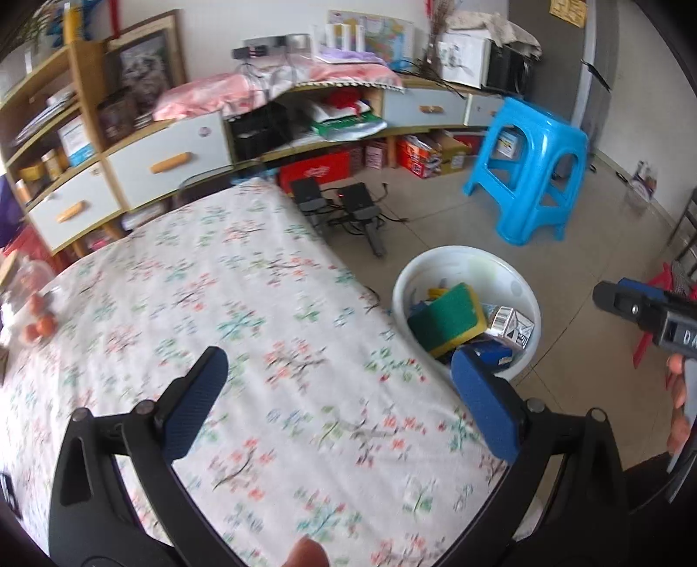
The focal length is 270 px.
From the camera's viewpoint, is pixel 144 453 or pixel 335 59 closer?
pixel 144 453

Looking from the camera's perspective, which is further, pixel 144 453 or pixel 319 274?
pixel 319 274

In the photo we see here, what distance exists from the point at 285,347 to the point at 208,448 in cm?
11.9

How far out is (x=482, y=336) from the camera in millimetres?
271

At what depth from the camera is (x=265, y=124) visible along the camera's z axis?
27.61 inches

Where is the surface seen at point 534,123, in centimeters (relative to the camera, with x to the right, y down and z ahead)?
(61.6, -47.4, 57.5)

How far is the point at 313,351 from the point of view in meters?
0.233

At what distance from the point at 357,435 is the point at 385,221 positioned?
754 mm

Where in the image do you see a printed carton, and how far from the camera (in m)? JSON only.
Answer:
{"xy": [514, 322], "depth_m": 0.243}

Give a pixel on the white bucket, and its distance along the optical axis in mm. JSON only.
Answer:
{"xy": [466, 261], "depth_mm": 340}

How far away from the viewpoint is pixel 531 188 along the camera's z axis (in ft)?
2.176

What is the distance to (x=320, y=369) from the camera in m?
0.222

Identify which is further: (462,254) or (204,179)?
(204,179)

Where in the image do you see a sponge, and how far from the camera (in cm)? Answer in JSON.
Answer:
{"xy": [448, 316], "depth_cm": 28.3}

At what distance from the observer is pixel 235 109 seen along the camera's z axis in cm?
61.3

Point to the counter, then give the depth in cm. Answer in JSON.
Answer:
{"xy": [260, 349], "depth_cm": 23.6}

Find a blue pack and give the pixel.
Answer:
(488, 353)

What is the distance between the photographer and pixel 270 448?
6.90 inches

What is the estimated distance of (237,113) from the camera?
2.047 feet

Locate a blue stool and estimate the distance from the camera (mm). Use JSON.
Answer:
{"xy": [526, 175], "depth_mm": 660}

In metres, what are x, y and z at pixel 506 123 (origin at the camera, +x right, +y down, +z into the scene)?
(0.581, -0.520, 0.684)

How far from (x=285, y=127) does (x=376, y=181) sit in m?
0.433

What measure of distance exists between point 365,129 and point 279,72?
354 mm
